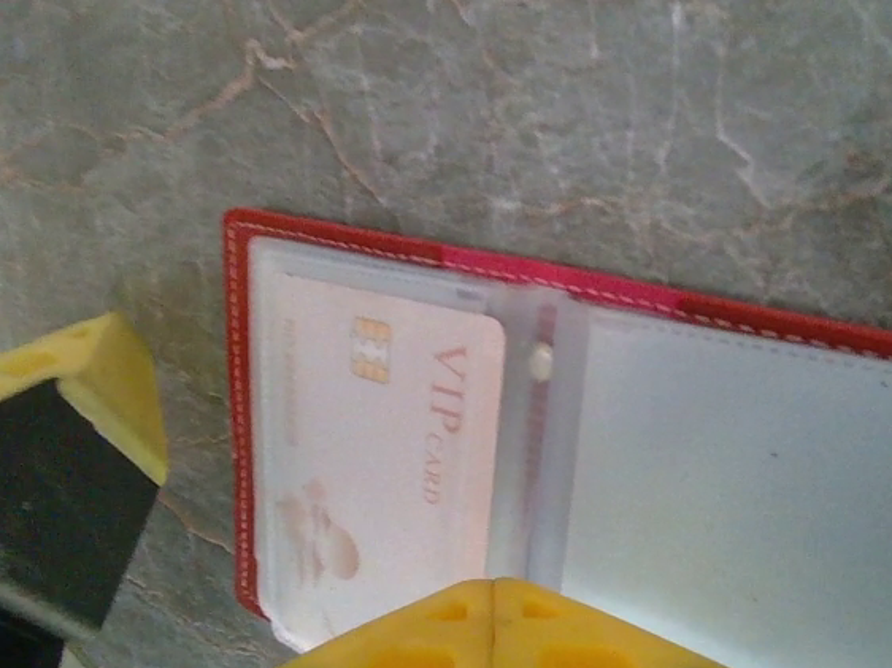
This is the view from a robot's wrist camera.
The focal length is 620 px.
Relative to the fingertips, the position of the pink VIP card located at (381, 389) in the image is higher.
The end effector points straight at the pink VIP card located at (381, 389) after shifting 23 millimeters left and 16 millimeters up.
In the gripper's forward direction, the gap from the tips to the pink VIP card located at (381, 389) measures 42 millimeters.
